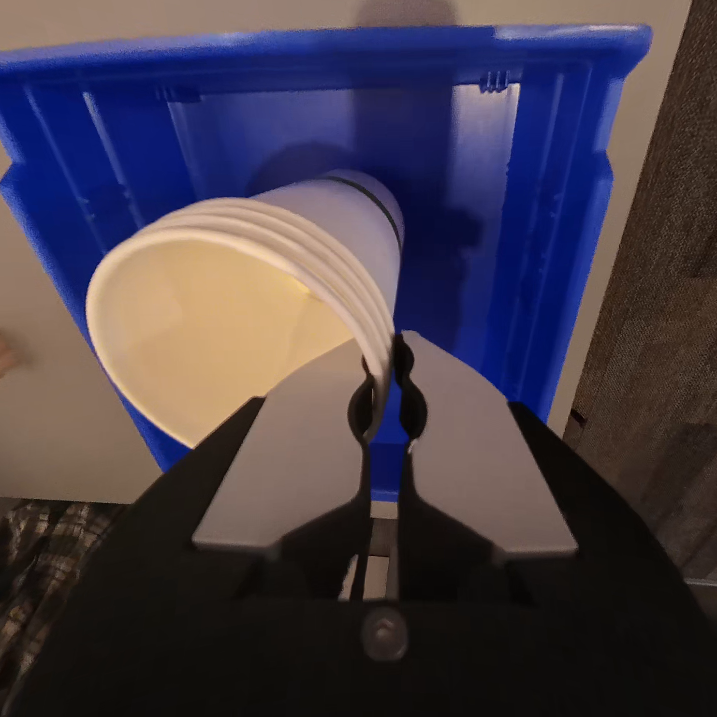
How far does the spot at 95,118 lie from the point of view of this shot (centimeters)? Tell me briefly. 18.1 cm or so.
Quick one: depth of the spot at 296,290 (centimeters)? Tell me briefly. I'd estimate 17.8 cm.
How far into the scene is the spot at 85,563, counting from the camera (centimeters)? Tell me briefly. The spot at 85,563 sits about 56.7 cm away.
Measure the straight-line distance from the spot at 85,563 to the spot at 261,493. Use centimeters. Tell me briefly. They're about 66.2 cm apart.
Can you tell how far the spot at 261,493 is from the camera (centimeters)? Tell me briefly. Roughly 7.2 cm from the viewpoint.
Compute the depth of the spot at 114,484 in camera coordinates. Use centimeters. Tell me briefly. 46.0 cm from the camera.
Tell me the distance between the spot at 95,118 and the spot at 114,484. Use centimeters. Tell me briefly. roughly 40.4 cm
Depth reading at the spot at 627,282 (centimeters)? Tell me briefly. It's 94.5 cm away.
